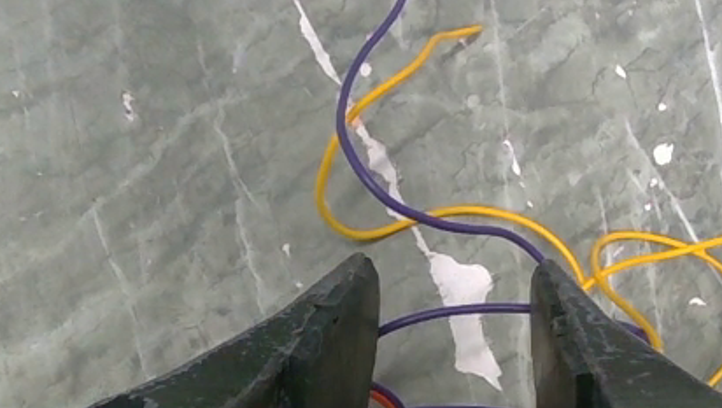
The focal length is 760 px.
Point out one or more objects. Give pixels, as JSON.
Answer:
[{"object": "yellow cable", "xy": [694, 247]}]

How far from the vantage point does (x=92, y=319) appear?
0.586 ft

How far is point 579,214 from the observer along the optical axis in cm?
21.3

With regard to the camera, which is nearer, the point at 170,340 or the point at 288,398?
the point at 288,398

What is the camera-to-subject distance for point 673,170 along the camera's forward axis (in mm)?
224

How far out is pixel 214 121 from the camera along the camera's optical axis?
192 mm

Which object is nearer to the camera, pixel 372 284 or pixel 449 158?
pixel 372 284

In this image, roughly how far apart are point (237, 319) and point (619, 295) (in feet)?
0.349

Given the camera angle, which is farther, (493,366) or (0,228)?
(493,366)

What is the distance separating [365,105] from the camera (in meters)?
0.203

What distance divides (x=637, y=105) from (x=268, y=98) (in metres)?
0.111

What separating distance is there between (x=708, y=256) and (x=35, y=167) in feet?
0.605

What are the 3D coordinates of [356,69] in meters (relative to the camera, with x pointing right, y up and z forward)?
(0.000, 0.036, 0.204)

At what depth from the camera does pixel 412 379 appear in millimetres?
194

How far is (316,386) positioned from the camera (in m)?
0.098

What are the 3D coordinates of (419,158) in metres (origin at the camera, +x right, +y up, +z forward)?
(0.016, 0.012, 0.204)

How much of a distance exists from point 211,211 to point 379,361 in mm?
55

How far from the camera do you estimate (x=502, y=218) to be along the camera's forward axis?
207 millimetres
